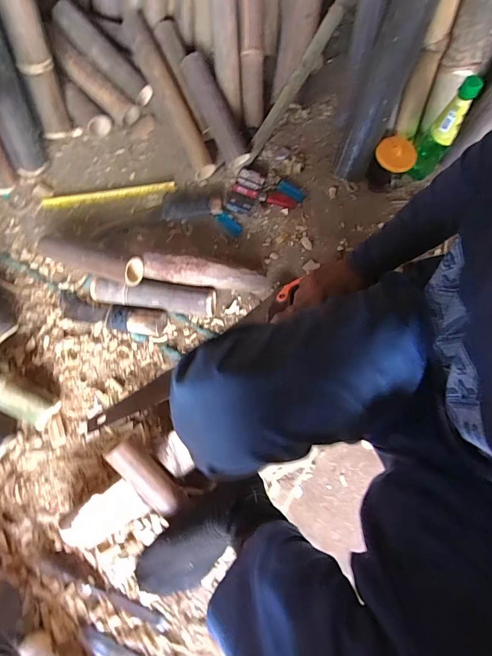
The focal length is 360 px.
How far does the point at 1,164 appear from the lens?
740 mm

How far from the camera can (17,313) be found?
2.397 feet

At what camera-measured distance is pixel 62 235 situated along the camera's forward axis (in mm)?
752

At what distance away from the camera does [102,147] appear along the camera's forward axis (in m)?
0.815

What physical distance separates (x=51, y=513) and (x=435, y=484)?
0.622 meters

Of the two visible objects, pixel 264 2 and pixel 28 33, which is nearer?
pixel 28 33

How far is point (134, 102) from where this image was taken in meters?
0.807

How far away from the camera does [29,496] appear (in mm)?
641

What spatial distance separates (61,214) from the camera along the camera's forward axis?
0.768 metres

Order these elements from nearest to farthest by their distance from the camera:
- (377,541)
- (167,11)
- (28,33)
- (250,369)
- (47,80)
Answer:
(250,369) → (377,541) → (28,33) → (47,80) → (167,11)

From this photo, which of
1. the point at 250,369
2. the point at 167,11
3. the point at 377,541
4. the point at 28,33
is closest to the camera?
the point at 250,369

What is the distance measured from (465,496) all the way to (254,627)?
24.3 centimetres

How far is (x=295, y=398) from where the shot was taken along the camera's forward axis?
0.967 ft

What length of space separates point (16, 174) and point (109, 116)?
23.9 cm

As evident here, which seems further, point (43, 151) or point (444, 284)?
point (43, 151)

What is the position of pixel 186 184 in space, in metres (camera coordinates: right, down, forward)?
(-0.134, -0.321, 0.799)

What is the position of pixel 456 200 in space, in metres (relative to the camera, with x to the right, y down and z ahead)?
(0.267, -0.162, 0.454)

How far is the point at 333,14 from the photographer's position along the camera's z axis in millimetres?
728

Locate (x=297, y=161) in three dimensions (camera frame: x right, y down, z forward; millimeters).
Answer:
(117, -376, 804)

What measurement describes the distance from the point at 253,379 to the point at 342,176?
0.615 meters

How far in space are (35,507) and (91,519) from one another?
0.134m

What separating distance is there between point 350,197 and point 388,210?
0.281ft

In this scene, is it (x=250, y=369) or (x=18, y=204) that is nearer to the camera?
(x=250, y=369)
